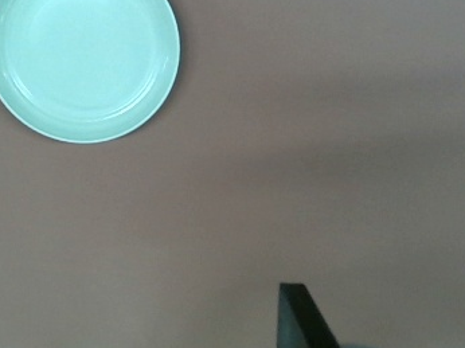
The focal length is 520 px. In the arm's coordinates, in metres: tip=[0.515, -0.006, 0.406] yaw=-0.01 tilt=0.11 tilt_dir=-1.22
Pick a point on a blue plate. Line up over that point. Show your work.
Blue plate: pixel (78, 35)
Going straight down, the gripper lands at: (135, 78)
Error right in the picture ≈ -0.058 m
Error up in the picture ≈ 0.046 m
Picture right, in the arm's axes = (cos(yaw), sin(yaw)) = (cos(-0.01), sin(-0.01)) = (1.000, -0.010)
Picture up, in the arm's axes = (-sin(yaw), cos(yaw)) = (0.010, 1.000)
Move = error right · picture right + error up · picture up = -0.058 · (1.000, -0.010) + 0.046 · (0.010, 1.000) = (-0.058, 0.047) m
Goal = tip + move = (0.515, -0.006) + (-0.058, 0.047) = (0.457, 0.041) m
Distance to move = √((-0.058)² + 0.047²) = 0.075 m
Already lined up (within 0.02 m)? 0.075 ≥ 0.02, so no
